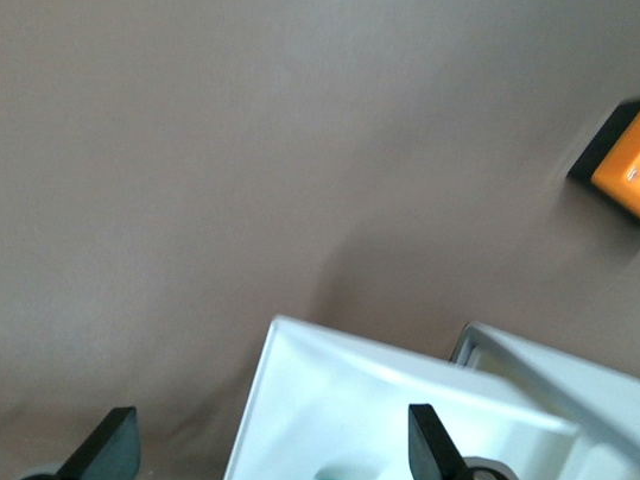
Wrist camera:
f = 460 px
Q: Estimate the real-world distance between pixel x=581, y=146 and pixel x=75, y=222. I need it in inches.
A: 16 inches
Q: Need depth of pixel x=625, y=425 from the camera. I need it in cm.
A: 22 centimetres
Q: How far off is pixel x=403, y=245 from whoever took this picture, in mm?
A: 367 millimetres
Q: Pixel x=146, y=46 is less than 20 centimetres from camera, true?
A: No
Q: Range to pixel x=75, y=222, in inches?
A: 14 inches
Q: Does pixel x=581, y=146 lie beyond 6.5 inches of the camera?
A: Yes
